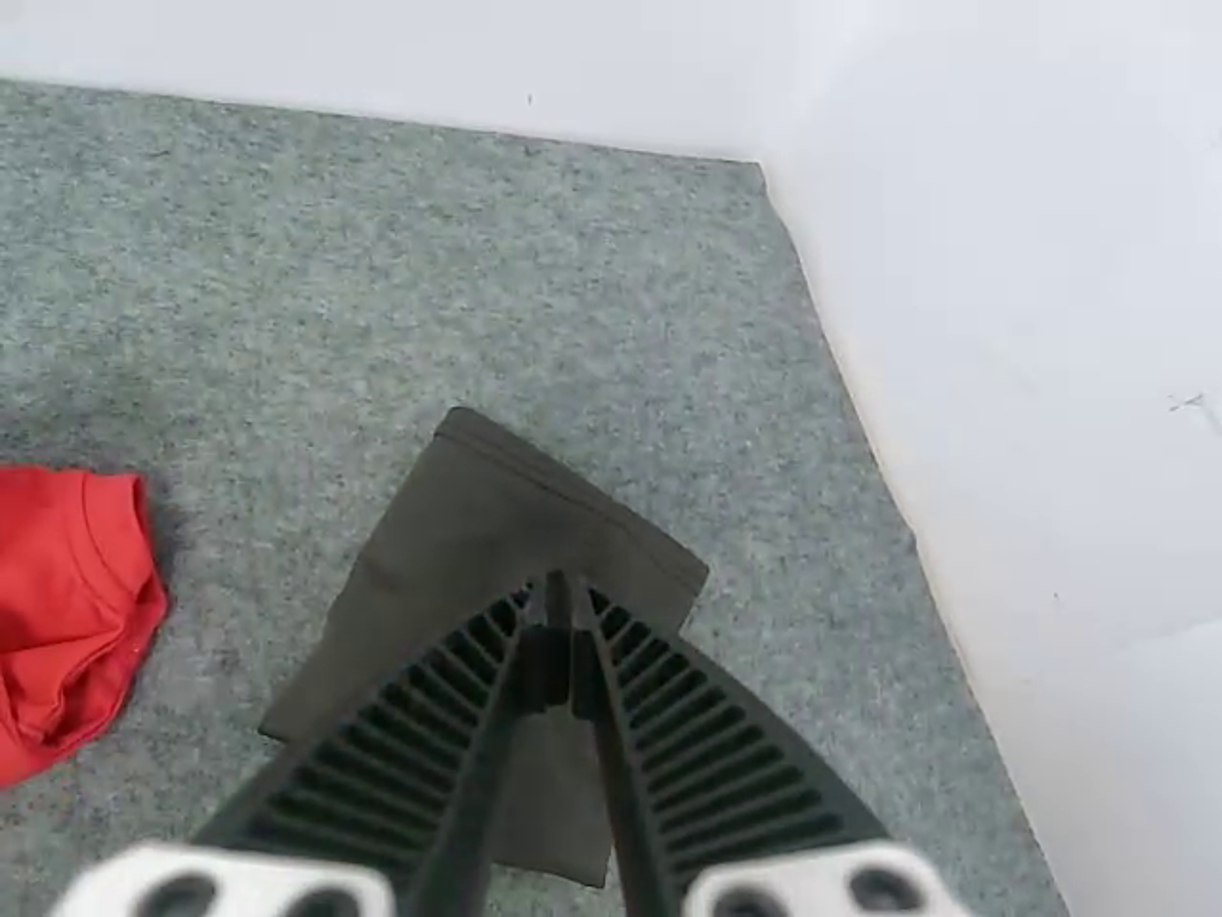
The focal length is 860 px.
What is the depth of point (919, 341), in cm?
51.9
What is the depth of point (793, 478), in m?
0.520
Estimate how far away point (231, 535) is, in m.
0.373
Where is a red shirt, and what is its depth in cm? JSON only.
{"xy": [83, 593], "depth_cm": 32.3}
